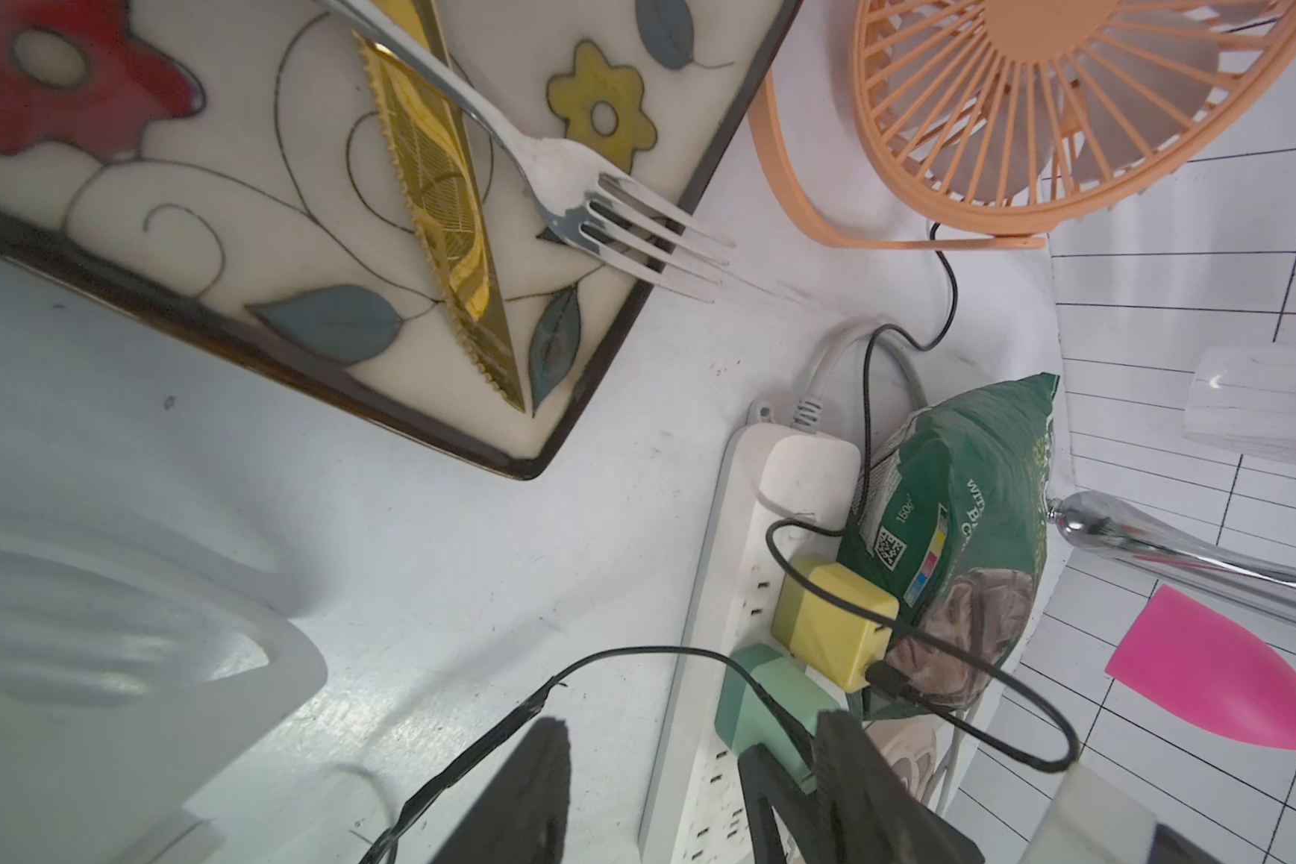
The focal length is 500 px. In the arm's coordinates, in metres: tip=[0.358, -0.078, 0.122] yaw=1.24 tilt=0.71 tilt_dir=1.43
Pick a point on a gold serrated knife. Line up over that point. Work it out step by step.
Gold serrated knife: pixel (447, 194)
Going straight down, the gripper lands at: (466, 523)
Offset right in the picture: about 0.001 m
Offset up in the picture: about 0.093 m
Picture right, in the arm's axes = (cos(yaw), sin(yaw)) = (cos(1.24), sin(1.24)) = (0.325, 0.946)
Picture up, in the arm's axes = (-sin(yaw), cos(yaw)) = (-0.946, 0.325)
Move = offset right * picture right + offset up * picture up = 0.001 * (0.325, 0.946) + 0.093 * (-0.946, 0.325) = (-0.088, 0.031) m
New position = tip + move = (0.358, -0.078) + (-0.088, 0.031) = (0.270, -0.047) m
Length of the move = sqrt((-0.088)^2 + 0.031^2) = 0.093 m
Already lined up (within 0.02 m)? 0.093 >= 0.02, so no
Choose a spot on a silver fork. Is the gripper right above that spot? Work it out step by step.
Silver fork: pixel (553, 168)
Going straight down, the gripper lands at: (466, 523)
Offset right in the picture: about 0.030 m
Offset up in the picture: about 0.100 m
Picture right, in the arm's axes = (cos(yaw), sin(yaw)) = (cos(1.24), sin(1.24)) = (0.325, 0.946)
Picture up, in the arm's axes = (-sin(yaw), cos(yaw)) = (-0.946, 0.325)
Move = offset right * picture right + offset up * picture up = 0.030 * (0.325, 0.946) + 0.100 * (-0.946, 0.325) = (-0.085, 0.061) m
New position = tip + move = (0.358, -0.078) + (-0.085, 0.061) = (0.273, -0.017) m
Length of the move = sqrt((-0.085)^2 + 0.061^2) = 0.105 m
Lined up (within 0.02 m)? 0.105 >= 0.02, so no
